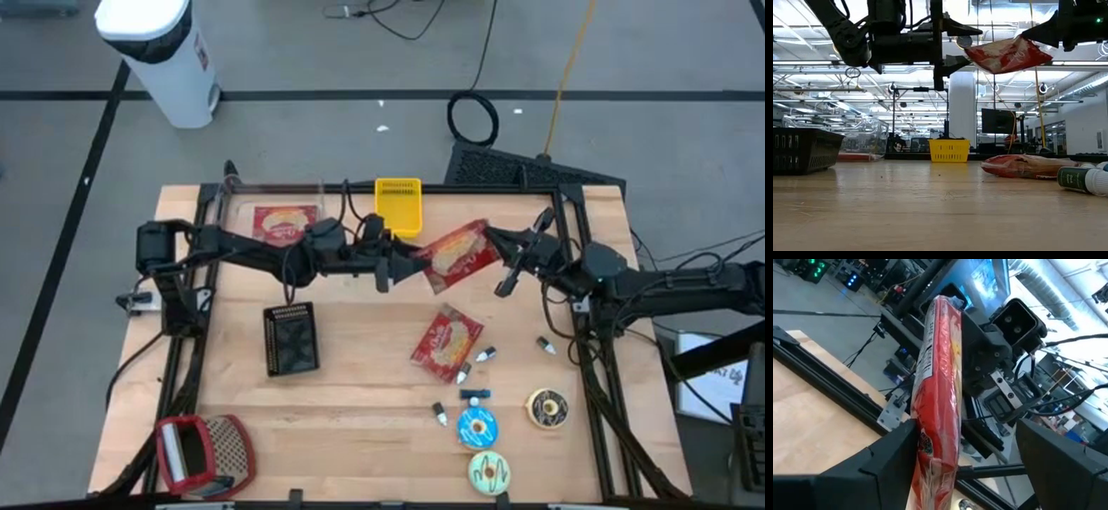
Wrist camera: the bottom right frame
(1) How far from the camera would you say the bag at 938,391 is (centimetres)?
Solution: It's roughly 10.5 cm from the lens.
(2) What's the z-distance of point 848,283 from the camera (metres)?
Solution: That's 4.922 m.
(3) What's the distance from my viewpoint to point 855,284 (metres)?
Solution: Maybe 4.962 m.
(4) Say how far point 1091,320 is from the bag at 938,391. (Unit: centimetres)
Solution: 467.2 cm
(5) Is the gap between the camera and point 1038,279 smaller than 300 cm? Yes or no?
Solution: No
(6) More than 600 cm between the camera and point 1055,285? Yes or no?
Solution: No
